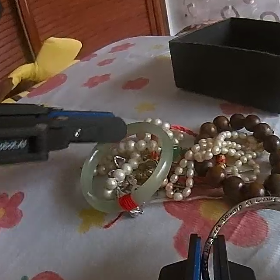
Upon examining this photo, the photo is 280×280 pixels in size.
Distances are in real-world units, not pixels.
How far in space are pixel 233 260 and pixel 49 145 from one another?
0.387 feet

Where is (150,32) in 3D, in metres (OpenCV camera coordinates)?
(0.033, -0.576, 1.369)

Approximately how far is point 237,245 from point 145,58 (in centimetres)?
34.1

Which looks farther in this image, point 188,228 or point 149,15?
point 149,15

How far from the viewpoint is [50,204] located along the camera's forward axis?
0.201 metres

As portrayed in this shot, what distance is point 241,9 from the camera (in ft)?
6.116

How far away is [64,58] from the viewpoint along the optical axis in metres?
0.741

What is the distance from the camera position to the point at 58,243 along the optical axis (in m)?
0.168

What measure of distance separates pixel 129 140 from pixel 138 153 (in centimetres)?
1.3

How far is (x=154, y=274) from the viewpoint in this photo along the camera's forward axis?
5.22 inches

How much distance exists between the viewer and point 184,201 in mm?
168

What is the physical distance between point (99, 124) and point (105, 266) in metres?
0.091

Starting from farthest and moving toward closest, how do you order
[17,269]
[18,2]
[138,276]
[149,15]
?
[149,15]
[18,2]
[17,269]
[138,276]

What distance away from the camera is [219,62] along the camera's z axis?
0.232m

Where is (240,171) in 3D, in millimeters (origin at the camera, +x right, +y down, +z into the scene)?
(66, 20, 167)

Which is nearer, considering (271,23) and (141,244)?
(141,244)

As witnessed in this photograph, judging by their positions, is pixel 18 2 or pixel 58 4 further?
pixel 58 4

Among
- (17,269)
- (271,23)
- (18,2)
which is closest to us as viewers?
(17,269)

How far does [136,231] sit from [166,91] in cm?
18.1

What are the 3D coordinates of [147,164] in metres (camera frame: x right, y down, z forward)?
(0.005, 0.017, 0.182)

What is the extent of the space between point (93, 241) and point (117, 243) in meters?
0.018

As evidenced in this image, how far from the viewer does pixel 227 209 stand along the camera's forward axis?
15.3 centimetres

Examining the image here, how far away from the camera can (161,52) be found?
0.424m
